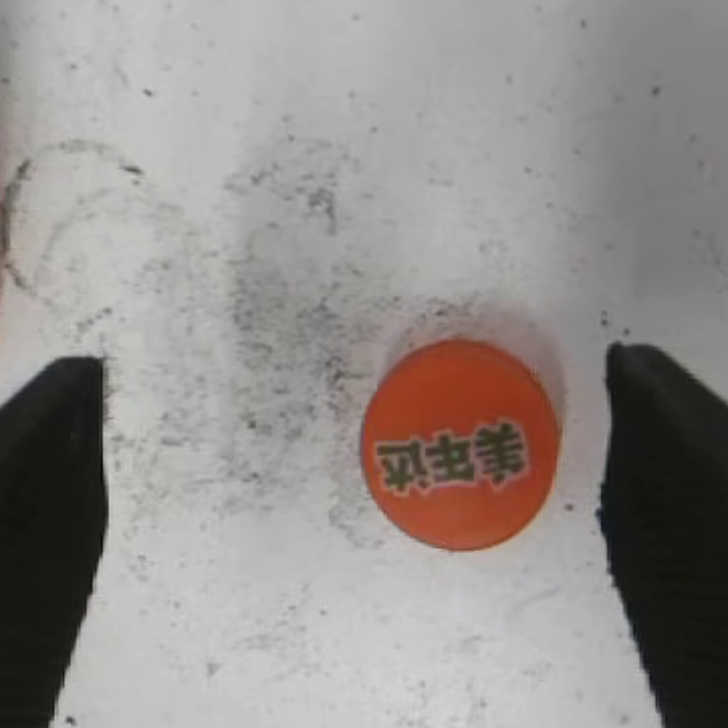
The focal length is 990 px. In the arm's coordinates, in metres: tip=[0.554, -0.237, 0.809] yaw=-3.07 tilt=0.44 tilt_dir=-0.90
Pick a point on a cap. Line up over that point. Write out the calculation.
Cap: at (460, 446)
Spot straight below the gripper: (391, 393)
Offset right in the picture ≈ 0.010 m
Offset up in the picture ≈ -0.007 m
Picture right, in the arm's axes = (cos(yaw), sin(yaw)) = (cos(-3.07), sin(-3.07)) = (-0.997, -0.072)
Picture up, in the arm's axes = (-sin(yaw), cos(yaw)) = (0.072, -0.997)
Move = offset right × picture right + offset up × picture up = 0.010 × (-0.997, -0.072) + (-0.007) × (0.072, -0.997) = (-0.010, 0.006) m
Target = tip + move = (0.554, -0.237) + (-0.010, 0.006) = (0.544, -0.231) m
Length of the move = √((-0.010)² + 0.006²) = 0.012 m
Lined up before the move (within 0.02 m)? 0.012 < 0.02, so yes
